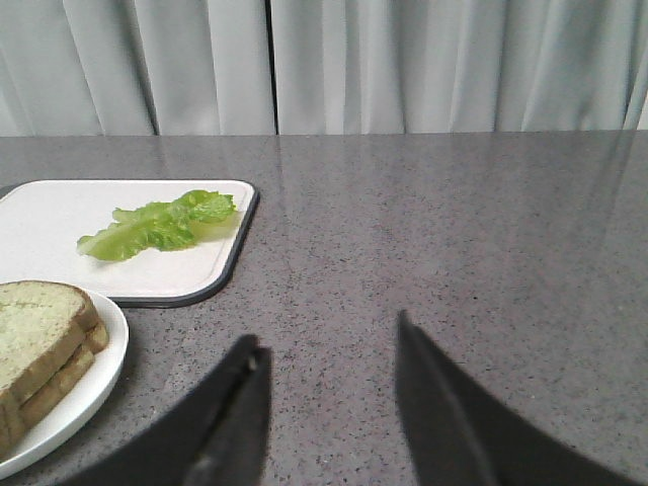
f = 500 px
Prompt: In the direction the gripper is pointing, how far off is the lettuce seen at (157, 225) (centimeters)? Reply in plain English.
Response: The lettuce seen at (157, 225) lies ahead of the gripper tips, along the gripper axis, by 38.0 centimeters.

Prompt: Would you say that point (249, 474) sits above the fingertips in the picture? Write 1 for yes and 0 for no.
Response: 0.

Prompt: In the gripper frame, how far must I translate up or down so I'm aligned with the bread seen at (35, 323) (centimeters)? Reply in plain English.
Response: The up/down move of the end effector in its own frame that lines it up with the bread seen at (35, 323) is 11.3 centimeters down.

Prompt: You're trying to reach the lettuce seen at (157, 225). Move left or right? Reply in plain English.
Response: To center on the lettuce seen at (157, 225), the arm must translate left.

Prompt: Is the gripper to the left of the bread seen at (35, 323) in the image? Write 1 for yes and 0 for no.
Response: 0

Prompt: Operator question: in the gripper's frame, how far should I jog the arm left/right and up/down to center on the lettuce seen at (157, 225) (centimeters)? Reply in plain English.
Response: To center the lettuce seen at (157, 225) on the tool axis, the gripper moves 17.3 centimeters left and 10.2 centimeters down.

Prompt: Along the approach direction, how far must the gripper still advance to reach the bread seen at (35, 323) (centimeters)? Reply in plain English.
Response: The axial distance from the jaws to the bread seen at (35, 323) is 20.7 centimeters.

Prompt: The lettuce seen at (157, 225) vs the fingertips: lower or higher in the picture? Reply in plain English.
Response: The lettuce seen at (157, 225) is higher in the picture.

